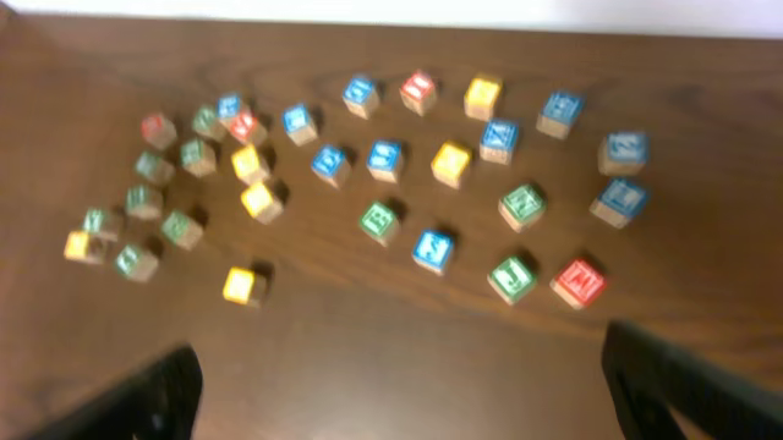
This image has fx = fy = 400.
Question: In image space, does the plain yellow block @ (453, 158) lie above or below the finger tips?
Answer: Above

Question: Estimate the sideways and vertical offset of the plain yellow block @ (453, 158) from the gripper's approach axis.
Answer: Right by 0.066 m; down by 0.044 m

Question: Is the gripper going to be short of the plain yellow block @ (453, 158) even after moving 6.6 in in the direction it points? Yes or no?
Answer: Yes

